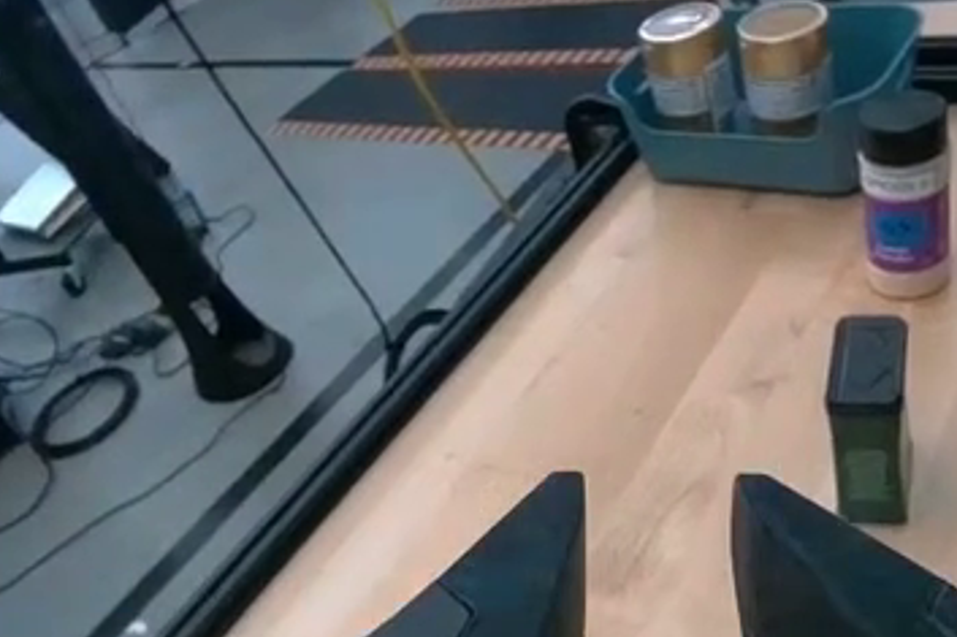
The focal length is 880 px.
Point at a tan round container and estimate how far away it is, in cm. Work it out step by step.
Location: (787, 52)
Opposite edges: (783, 1), (783, 134)
Size in pixels = 134 − 1 = 133 px
Physical size ≈ 8.6 cm
Distance = focal length × physical size / size in pixels = 880 × 8.6 / 133 = 56.9 cm
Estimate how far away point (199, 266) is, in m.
2.001
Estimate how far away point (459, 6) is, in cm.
374.0
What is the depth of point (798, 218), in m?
0.596
